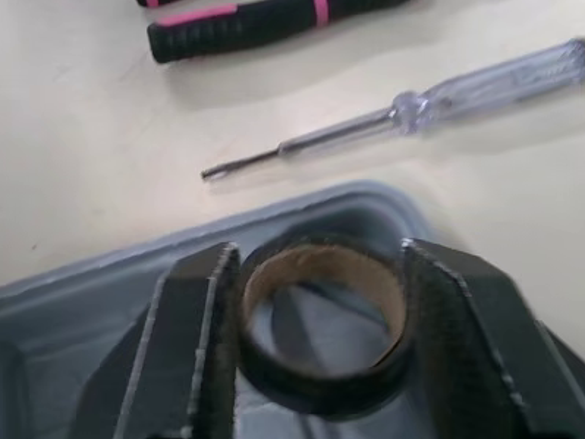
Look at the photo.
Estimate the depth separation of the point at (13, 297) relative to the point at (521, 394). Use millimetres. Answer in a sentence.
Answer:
My estimate is 71mm.
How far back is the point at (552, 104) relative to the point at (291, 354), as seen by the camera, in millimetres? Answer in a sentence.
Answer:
The point at (552, 104) is farther by 51mm.
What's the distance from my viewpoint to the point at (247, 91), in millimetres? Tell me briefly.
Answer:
194mm or so.
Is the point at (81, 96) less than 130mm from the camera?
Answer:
Nope.
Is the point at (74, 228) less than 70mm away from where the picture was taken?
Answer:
Nope.
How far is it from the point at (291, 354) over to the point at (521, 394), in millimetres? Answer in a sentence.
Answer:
I get 78mm.
